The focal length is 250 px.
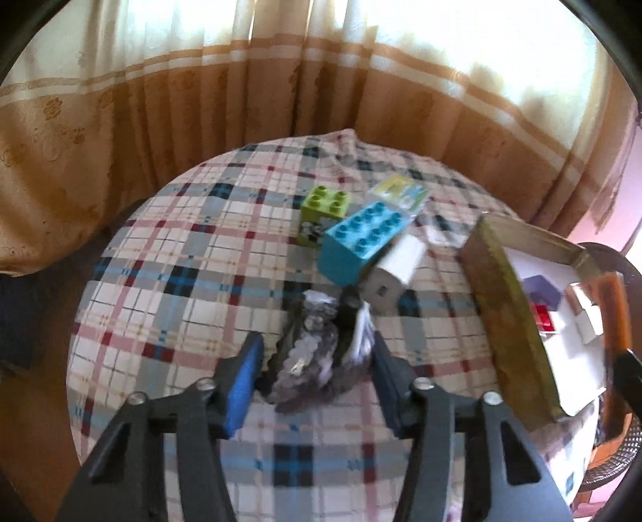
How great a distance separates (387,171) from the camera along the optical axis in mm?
295

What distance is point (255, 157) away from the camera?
267 millimetres

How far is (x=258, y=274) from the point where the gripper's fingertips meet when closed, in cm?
6.6

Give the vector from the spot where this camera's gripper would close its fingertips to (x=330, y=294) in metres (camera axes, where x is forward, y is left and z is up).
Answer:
(0.040, -0.012, 0.022)

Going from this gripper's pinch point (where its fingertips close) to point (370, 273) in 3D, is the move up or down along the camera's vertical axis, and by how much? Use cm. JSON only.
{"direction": "up", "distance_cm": 3.6}

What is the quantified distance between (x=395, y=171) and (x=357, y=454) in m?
0.317

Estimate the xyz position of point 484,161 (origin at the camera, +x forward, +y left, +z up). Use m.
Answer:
(0.411, -0.386, 0.257)

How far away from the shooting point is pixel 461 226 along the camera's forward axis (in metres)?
0.254

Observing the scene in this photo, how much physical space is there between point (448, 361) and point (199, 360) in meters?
0.163

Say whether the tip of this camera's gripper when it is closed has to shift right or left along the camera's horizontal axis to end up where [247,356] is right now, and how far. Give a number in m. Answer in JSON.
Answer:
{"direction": "left", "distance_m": 0.027}

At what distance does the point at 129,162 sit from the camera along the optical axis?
0.785 meters

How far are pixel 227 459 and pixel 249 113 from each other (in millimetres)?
712

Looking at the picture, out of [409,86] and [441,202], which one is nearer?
[441,202]

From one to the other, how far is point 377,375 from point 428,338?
8.5cm

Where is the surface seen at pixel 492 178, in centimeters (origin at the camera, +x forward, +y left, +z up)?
(43.6, -42.6, 23.1)

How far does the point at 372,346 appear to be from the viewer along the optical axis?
0.334 feet

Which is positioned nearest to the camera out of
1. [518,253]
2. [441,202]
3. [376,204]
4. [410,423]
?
[410,423]

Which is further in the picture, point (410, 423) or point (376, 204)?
point (376, 204)

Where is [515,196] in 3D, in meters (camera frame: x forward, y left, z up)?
(0.447, -0.517, 0.200)

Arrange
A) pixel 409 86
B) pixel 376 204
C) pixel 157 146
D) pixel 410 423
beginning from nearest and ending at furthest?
pixel 410 423
pixel 376 204
pixel 409 86
pixel 157 146

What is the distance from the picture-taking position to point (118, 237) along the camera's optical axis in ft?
0.532

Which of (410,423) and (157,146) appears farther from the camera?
(157,146)

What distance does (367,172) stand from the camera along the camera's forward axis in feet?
0.956

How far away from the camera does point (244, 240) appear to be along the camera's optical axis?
188 mm

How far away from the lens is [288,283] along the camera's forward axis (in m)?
0.171

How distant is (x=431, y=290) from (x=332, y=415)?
0.126 m
